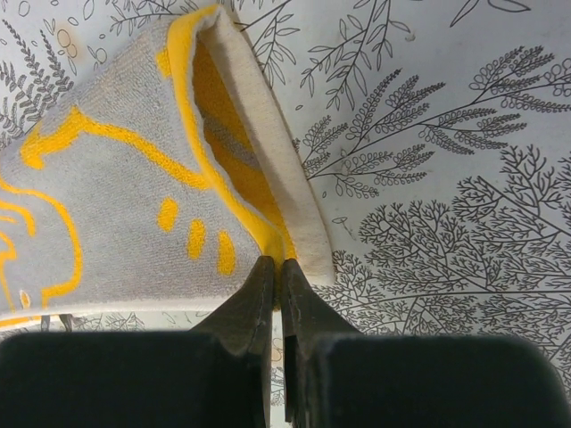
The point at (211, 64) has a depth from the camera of 15 cm.
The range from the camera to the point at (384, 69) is 12 cm.
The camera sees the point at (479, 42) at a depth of 11 cm.
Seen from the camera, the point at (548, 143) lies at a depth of 11 cm.
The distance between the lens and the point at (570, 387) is 14 cm.
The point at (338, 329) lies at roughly 8 cm from the camera.
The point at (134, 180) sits 19 cm from the camera.
